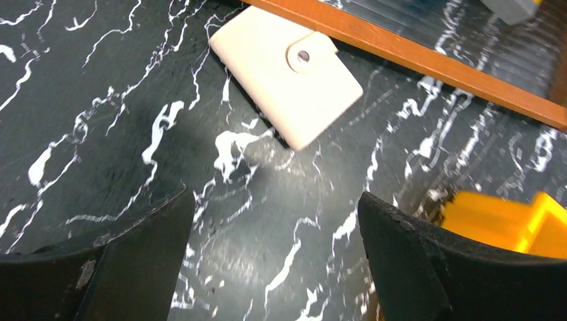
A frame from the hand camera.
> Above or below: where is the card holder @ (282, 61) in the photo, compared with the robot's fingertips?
Above.
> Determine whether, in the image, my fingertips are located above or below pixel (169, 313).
Above.
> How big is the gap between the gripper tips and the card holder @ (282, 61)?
11.3 cm.
